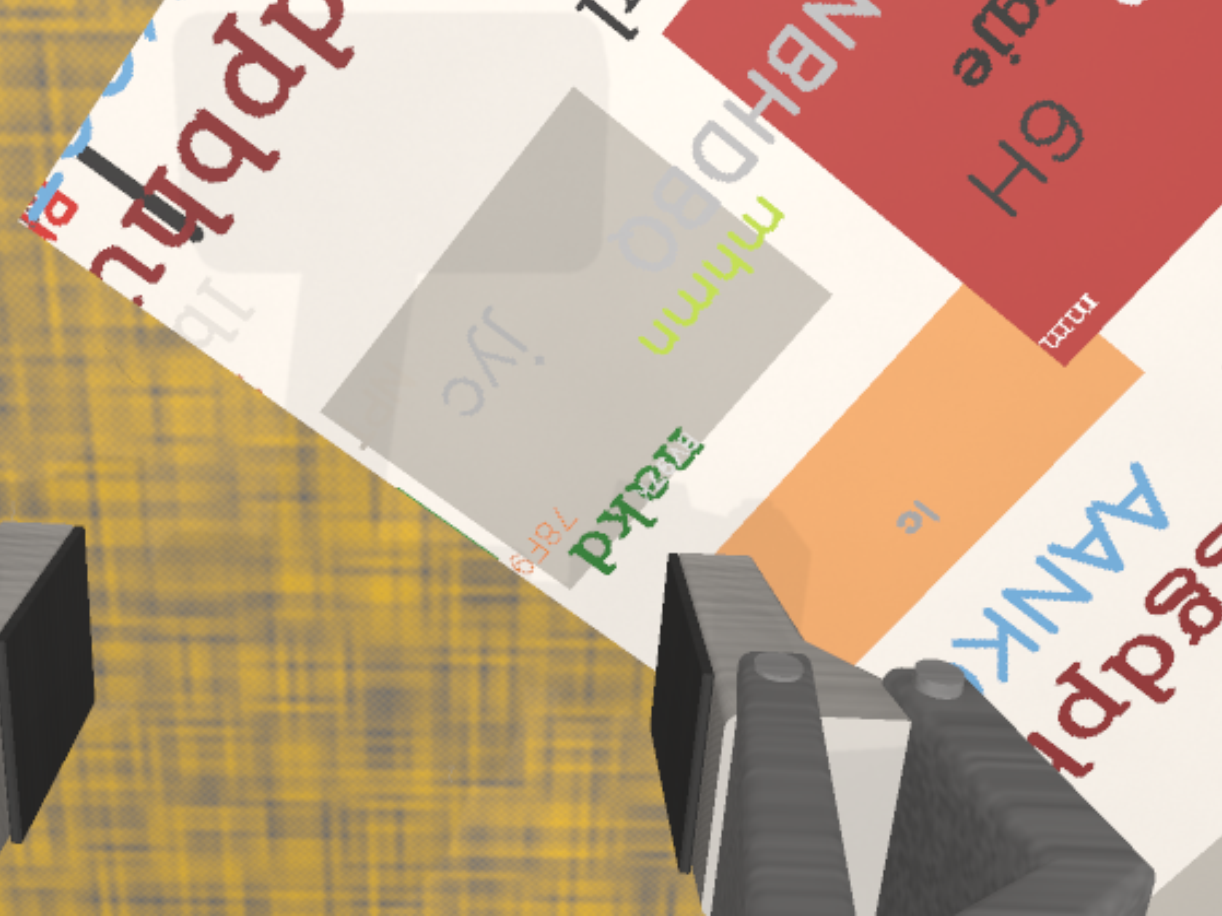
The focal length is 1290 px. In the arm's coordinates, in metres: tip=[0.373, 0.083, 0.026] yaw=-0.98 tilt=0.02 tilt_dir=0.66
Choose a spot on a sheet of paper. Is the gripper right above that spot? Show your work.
Sheet of paper: pixel (847, 280)
Where the gripper would land: (397, 499)
Offset right in the picture ≈ 0.061 m
Offset up in the picture ≈ 0.036 m
Picture right, in the arm's axes = (cos(yaw), sin(yaw)) = (cos(-0.98), sin(-0.98)) = (0.557, -0.830)
Picture up, in the arm's axes = (-sin(yaw), cos(yaw)) = (0.830, 0.557)
Move = offset right * picture right + offset up * picture up = 0.061 * (0.557, -0.830) + 0.036 * (0.830, 0.557) = (0.064, -0.031) m
Goal = tip + move = (0.373, 0.083) + (0.064, -0.031) = (0.437, 0.052) m
Length of the move = sqrt(0.064^2 + (-0.031)^2) = 0.071 m
Lined up (within 0.02 m)? 0.071 >= 0.02, so no
